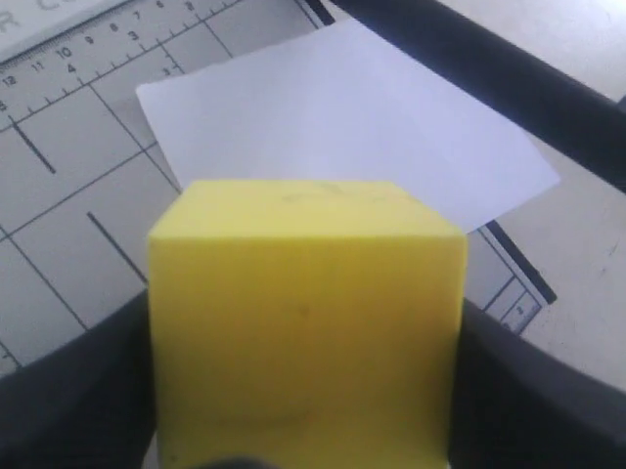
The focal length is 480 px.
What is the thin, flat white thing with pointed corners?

It is a piece of paper.

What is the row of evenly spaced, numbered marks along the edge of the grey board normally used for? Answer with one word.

Measuring

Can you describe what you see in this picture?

A yellow block is close to the camera between dark gripper fingers, above a piece of white paper lying on a grey board with printed lines and numbers, with a black bar at the upper right.

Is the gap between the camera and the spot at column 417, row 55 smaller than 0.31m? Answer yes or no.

Yes.

